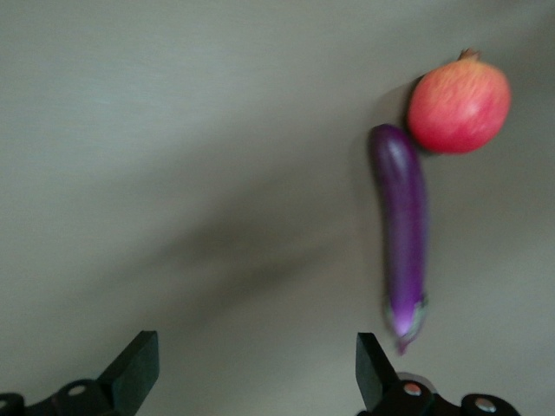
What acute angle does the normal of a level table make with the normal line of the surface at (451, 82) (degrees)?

51

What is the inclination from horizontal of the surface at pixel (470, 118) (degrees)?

21

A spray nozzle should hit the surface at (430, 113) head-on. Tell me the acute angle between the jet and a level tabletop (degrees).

28

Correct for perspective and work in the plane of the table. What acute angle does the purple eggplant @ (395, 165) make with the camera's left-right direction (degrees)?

79

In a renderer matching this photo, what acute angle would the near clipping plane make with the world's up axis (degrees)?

72

